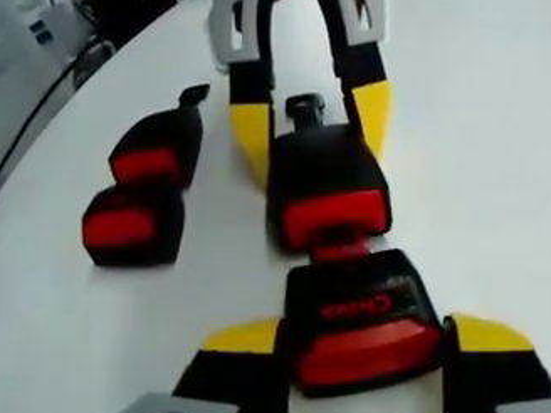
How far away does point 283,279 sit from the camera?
152 mm

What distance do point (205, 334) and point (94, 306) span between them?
6.5cm

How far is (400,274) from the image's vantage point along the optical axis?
0.11 metres

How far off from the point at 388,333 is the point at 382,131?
111mm

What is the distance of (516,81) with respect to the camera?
0.797 ft

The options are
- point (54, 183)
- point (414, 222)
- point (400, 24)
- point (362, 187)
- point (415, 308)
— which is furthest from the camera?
point (400, 24)

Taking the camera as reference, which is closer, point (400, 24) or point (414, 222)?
point (414, 222)

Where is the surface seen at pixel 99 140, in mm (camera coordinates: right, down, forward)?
(-159, -53, 286)

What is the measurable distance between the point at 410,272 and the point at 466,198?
0.07 m

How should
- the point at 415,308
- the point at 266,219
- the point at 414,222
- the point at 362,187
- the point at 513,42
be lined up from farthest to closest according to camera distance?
the point at 513,42
the point at 266,219
the point at 414,222
the point at 362,187
the point at 415,308

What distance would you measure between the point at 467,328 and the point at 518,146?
0.15m

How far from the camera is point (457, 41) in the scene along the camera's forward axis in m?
0.33

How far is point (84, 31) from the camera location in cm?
188.3

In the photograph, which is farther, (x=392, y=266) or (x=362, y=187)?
(x=362, y=187)

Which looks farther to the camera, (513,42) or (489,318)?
(513,42)

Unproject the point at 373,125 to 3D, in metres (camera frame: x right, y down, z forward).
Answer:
(0.050, -0.042, 0.173)

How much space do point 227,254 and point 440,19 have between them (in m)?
0.43

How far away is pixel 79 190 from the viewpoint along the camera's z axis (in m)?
0.23

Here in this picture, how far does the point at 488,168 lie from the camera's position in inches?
6.82

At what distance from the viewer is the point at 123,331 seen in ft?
0.48

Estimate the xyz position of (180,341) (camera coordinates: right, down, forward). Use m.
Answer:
(-0.042, 0.056, 0.138)

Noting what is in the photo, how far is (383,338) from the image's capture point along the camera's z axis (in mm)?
97

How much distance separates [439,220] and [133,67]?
0.43 m
